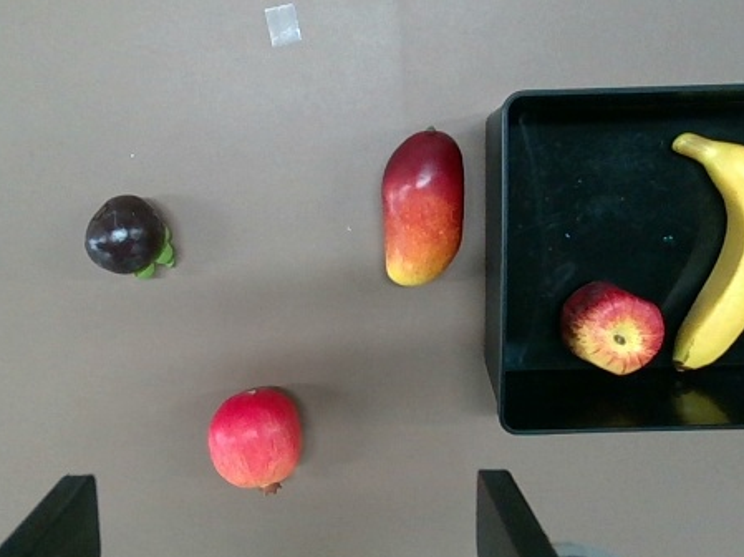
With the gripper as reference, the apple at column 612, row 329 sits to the right.
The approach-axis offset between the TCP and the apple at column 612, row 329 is 0.32m.
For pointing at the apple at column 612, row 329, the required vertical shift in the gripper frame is down.
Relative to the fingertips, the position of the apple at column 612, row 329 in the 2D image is higher.
